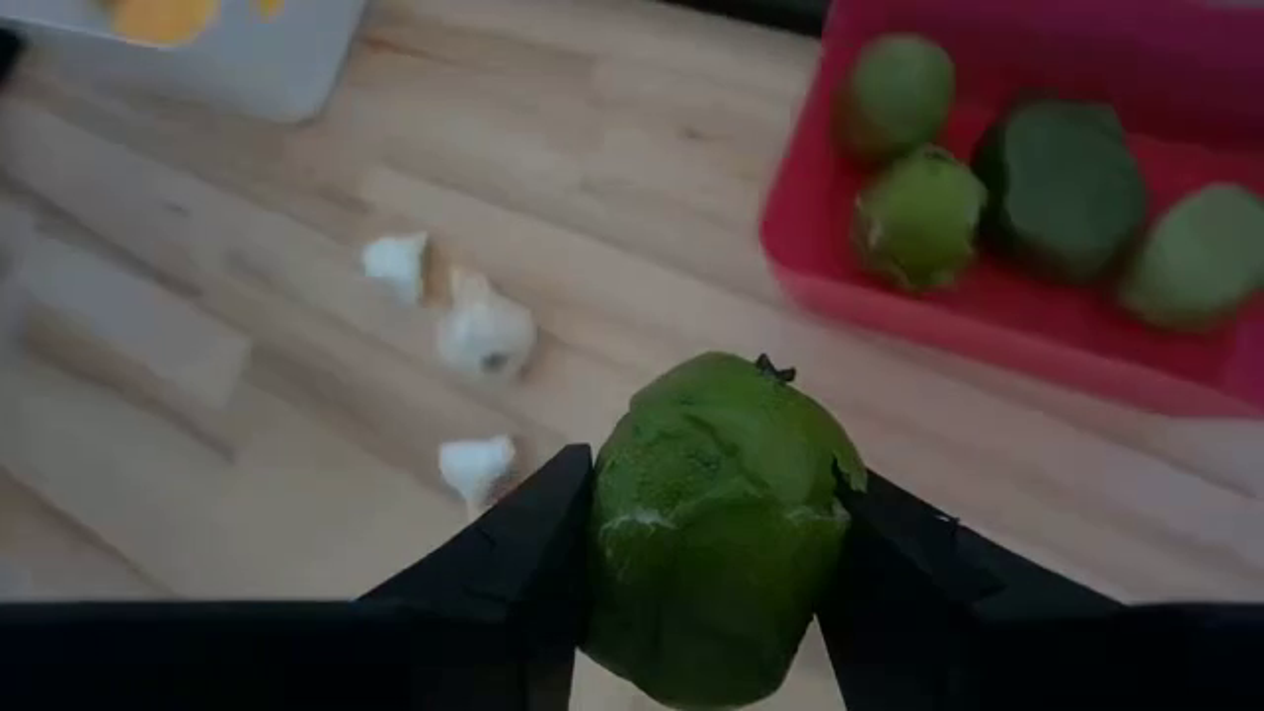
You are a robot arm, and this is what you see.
[request] If you slide a card upward over the picture from the bottom, which of the dull green fruit at (893, 99) or the garlic bulb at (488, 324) disappears later?
[reply] the dull green fruit
[request] Suppose a toss meant for the dull green fruit at (893, 99) hit the garlic bulb instead. Did it go wide to the left or right of the target, as seen by the camera?
[reply] left
[request] Is the horizontal gap from the dull green fruit at (893, 99) to the left edge bigger than half the image width?
[reply] yes
